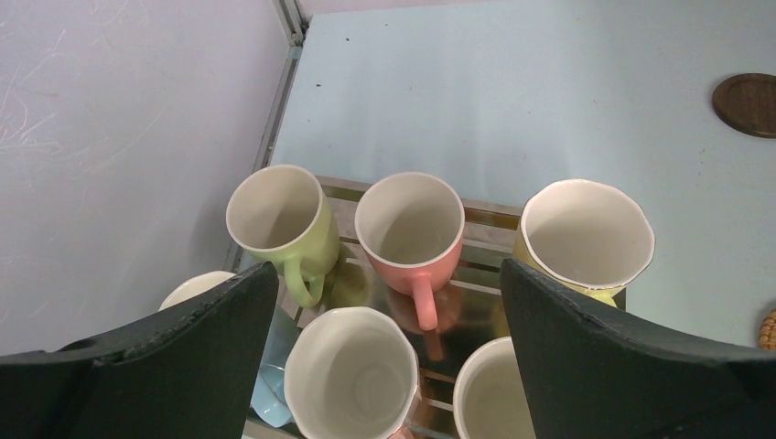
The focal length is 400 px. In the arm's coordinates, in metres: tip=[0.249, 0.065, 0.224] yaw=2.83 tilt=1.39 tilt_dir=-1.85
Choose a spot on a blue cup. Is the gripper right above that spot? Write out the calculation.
Blue cup: pixel (267, 400)
Where the gripper would land: (428, 367)
Offset right in the picture ≈ -0.094 m
Offset up in the picture ≈ -0.034 m
Picture right, in the arm's axes = (cos(yaw), sin(yaw)) = (cos(2.83), sin(2.83)) = (-0.952, 0.307)
Picture up, in the arm's axes = (-sin(yaw), cos(yaw)) = (-0.307, -0.952)
Move = offset right × picture right + offset up × picture up = -0.094 × (-0.952, 0.307) + (-0.034) × (-0.307, -0.952) = (0.100, 0.004) m
Goal = tip + move = (0.249, 0.065) + (0.100, 0.004) = (0.349, 0.069) m
Distance to move = √(0.100² + 0.004²) = 0.100 m
Lined up (within 0.02 m)? 0.100 ≥ 0.02, so no
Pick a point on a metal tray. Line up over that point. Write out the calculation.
Metal tray: pixel (469, 306)
Where the gripper would land: (428, 367)
Offset right in the picture ≈ 0.040 m
Offset up in the picture ≈ 0.051 m
Picture right, in the arm's axes = (cos(yaw), sin(yaw)) = (cos(2.83), sin(2.83)) = (-0.952, 0.307)
Picture up, in the arm's axes = (-sin(yaw), cos(yaw)) = (-0.307, -0.952)
Move = offset right × picture right + offset up × picture up = 0.040 × (-0.952, 0.307) + 0.051 × (-0.307, -0.952) = (-0.054, -0.036) m
Goal = tip + move = (0.249, 0.065) + (-0.054, -0.036) = (0.195, 0.029) m
Distance to move = √((-0.054)² + (-0.036)²) = 0.065 m
Lined up before moving (within 0.02 m)? 0.065 ≥ 0.02, so no
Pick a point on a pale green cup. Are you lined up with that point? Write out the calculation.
Pale green cup: pixel (281, 226)
Where the gripper would land: (428, 367)
Offset right in the picture ≈ -0.132 m
Offset up in the picture ≈ 0.127 m
Picture right, in the arm's axes = (cos(yaw), sin(yaw)) = (cos(2.83), sin(2.83)) = (-0.952, 0.307)
Picture up, in the arm's axes = (-sin(yaw), cos(yaw)) = (-0.307, -0.952)
Move = offset right × picture right + offset up × picture up = -0.132 × (-0.952, 0.307) + 0.127 × (-0.307, -0.952) = (0.087, -0.161) m
Goal = tip + move = (0.249, 0.065) + (0.087, -0.161) = (0.336, -0.096) m
Distance to move = √(0.087² + (-0.161)²) = 0.183 m
Lined up (within 0.02 m)? 0.183 ≥ 0.02, so no
